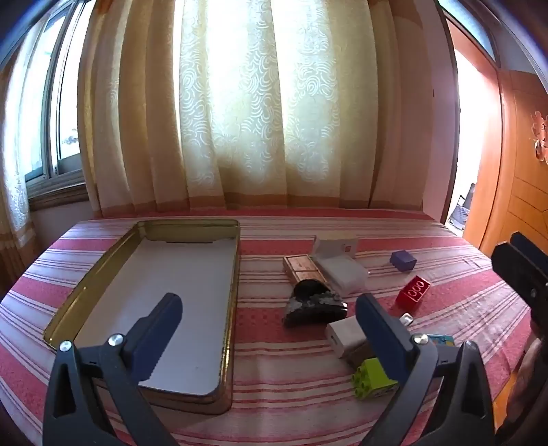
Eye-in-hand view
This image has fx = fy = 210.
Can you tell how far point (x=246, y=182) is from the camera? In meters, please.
0.516 m
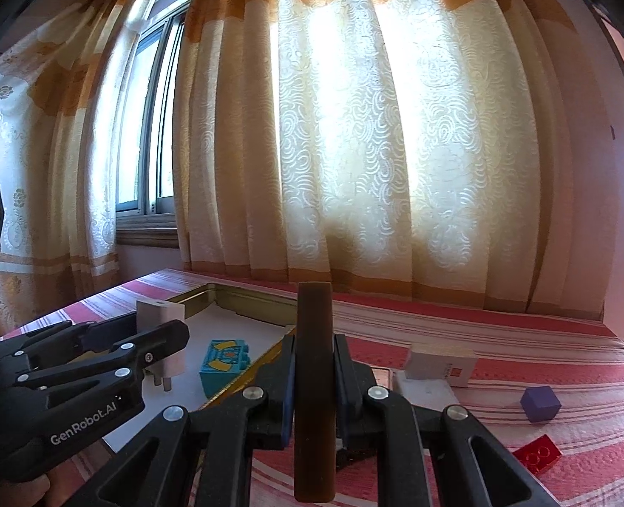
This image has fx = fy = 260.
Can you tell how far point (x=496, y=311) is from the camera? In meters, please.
0.411 m
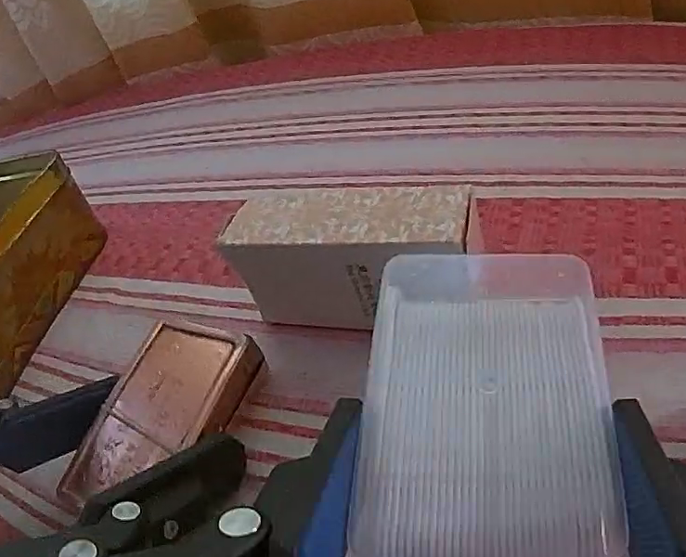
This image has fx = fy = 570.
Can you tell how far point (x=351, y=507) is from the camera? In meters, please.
0.105 m
